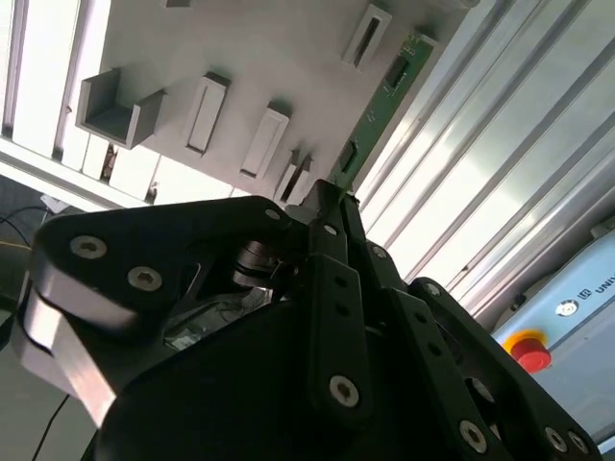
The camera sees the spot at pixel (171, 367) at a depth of 0.06m.
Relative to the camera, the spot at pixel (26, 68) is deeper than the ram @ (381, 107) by 0.11m.
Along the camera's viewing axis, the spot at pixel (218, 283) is 0.11m out.
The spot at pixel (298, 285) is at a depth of 0.10m.
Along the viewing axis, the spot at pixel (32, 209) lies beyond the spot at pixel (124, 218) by 1.23m.
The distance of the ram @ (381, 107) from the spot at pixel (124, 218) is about 0.12m.
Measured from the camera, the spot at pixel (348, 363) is 0.07m away.
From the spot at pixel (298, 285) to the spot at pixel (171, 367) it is 0.04m.
